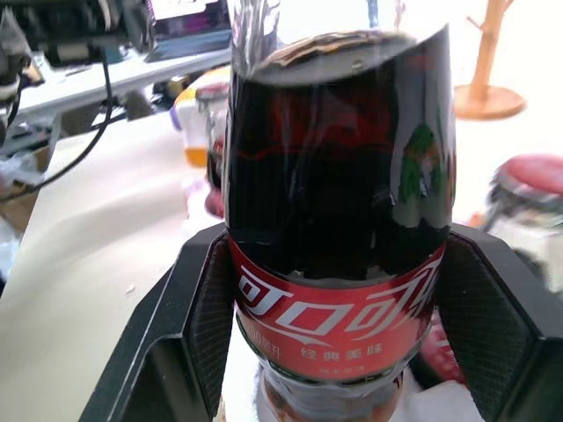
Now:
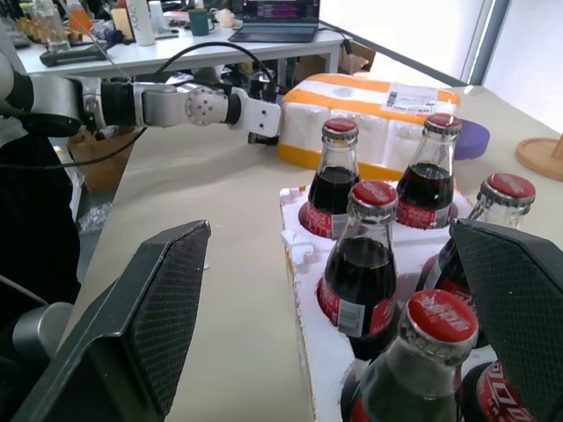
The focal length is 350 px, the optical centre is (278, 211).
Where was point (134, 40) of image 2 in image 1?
[43, 81]
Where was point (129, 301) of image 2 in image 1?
on the gripper
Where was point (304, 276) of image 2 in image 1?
hidden
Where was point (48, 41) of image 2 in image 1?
out of view
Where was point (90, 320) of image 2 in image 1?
on the gripper
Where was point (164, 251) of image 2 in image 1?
on the gripper
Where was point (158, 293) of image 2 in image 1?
on the gripper
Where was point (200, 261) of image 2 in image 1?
on the gripper
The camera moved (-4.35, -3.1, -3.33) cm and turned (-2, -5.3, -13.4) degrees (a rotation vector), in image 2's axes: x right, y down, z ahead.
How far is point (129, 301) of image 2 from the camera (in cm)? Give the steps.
In image 1: it moves with the camera, so can't triangulate
Depth ~ 6.2 cm
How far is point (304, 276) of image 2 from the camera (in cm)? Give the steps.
In image 1: hidden, so can't triangulate
Depth ~ 26.2 cm
